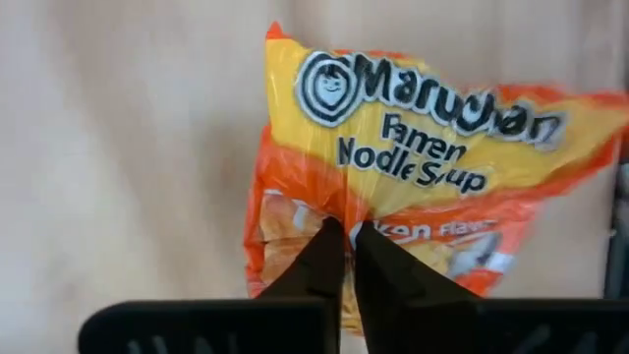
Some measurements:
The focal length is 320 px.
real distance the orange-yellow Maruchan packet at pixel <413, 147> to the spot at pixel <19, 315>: 207mm
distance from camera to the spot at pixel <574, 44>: 130mm
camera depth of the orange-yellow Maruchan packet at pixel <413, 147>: 102mm
